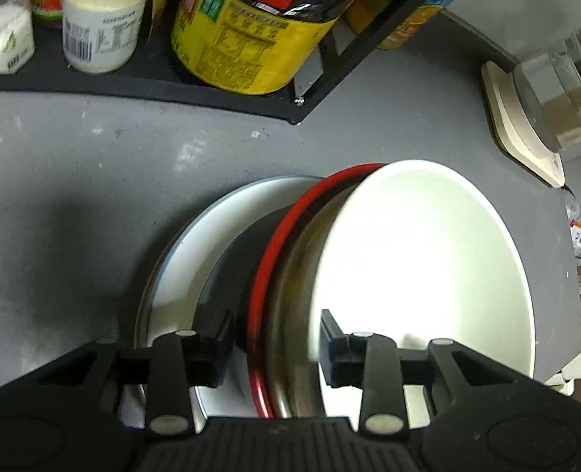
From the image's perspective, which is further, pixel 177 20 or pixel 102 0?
pixel 177 20

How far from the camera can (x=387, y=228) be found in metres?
0.189

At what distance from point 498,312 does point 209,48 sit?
8.99 inches

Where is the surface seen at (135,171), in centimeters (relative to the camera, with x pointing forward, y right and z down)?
(21.8, -9.8, -4.1)

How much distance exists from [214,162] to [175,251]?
9.1 cm

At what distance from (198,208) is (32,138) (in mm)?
123

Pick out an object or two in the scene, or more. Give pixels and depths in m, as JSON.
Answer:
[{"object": "grey counter", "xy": [10, 207], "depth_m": 0.174}, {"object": "white plate", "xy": [192, 257], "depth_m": 0.181}, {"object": "red-rimmed black bowl", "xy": [276, 257], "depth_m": 0.138}, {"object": "black rack", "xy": [182, 94], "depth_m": 0.230}, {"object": "big soy-sauce jug", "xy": [251, 25], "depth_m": 0.177}, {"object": "white bowl", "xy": [419, 267], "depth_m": 0.200}]

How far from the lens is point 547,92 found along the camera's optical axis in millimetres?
373

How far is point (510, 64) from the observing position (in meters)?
0.481

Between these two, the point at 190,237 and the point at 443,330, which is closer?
the point at 190,237

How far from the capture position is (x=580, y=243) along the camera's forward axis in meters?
0.810

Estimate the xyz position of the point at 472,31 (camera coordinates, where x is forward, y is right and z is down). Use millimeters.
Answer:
(422, 264, -290)

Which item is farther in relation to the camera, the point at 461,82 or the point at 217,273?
the point at 461,82

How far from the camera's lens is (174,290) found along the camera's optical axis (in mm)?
171

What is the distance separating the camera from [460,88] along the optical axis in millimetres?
434

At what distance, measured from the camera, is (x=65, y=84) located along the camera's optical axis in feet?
0.641

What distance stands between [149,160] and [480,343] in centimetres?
23.2

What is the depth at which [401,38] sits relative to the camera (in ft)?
1.136
